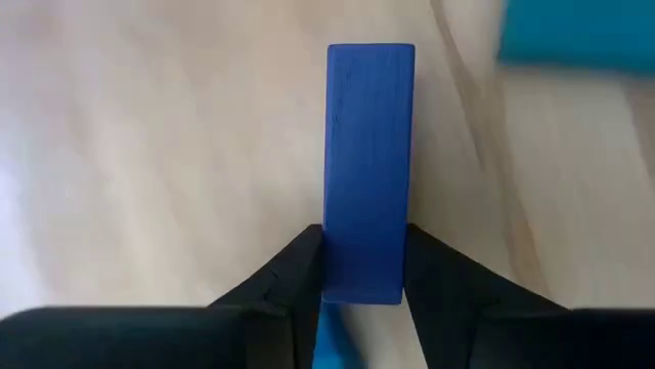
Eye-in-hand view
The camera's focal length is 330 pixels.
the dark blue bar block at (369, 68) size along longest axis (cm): 7.3
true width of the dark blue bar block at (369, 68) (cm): 2.4
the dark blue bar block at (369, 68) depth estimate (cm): 9.2
